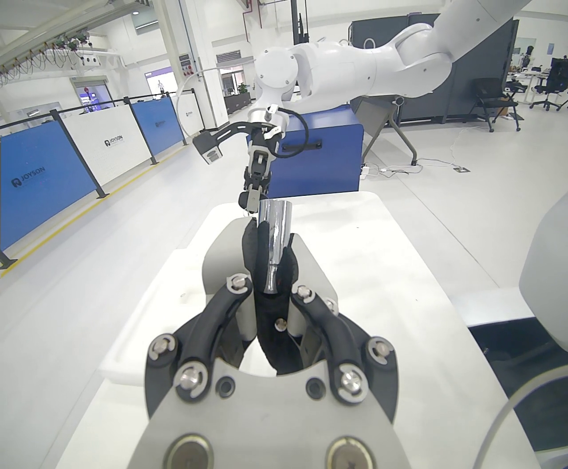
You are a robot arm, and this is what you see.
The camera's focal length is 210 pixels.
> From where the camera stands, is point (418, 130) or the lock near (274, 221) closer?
the lock near (274, 221)
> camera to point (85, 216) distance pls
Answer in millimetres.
2549 mm
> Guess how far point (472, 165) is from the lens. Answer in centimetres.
216.2 cm
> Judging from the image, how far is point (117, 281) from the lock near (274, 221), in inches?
70.4 in
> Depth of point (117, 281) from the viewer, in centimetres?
148.9 cm
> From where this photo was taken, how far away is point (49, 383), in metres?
0.940 m
